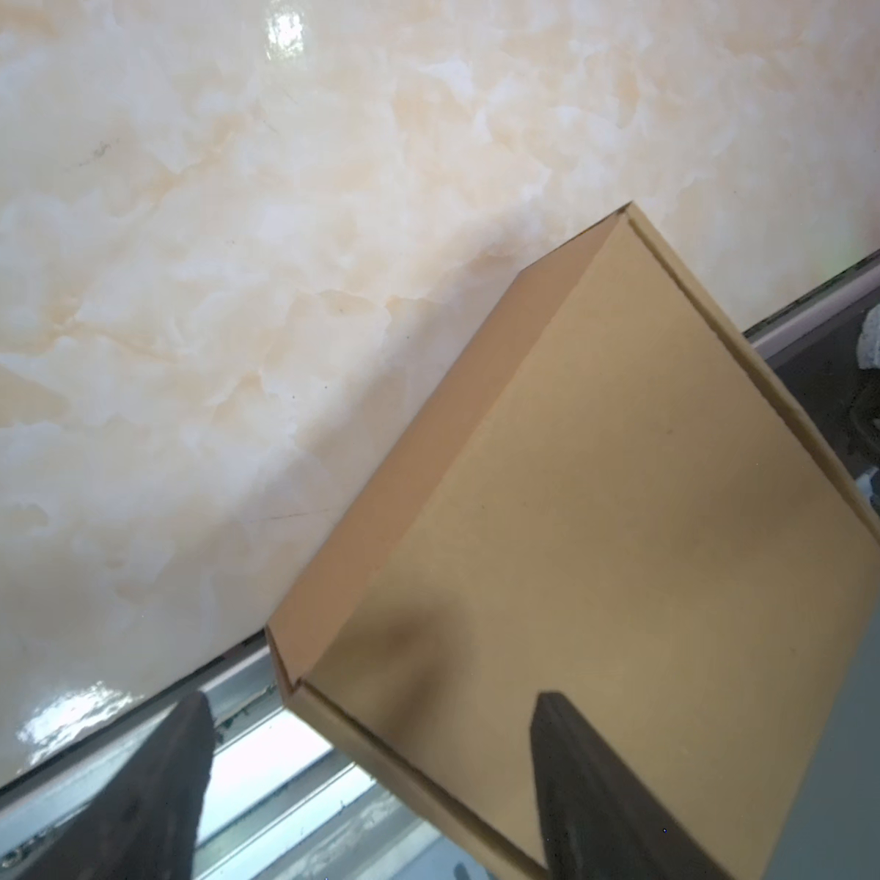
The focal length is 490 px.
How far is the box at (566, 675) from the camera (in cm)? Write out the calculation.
Physical size ≈ 15.5 cm
Opposite edges: (450, 836), (779, 382)
Size in the image = √((779 − 450)² + (836 − 382)²) = 561 px
Distance = focal length × physical size ÷ size in the image = 490 × 15.5 ÷ 561 = 13.5 cm
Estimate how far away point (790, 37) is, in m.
0.242
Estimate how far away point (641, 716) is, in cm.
13.5
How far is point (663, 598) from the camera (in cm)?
13.9
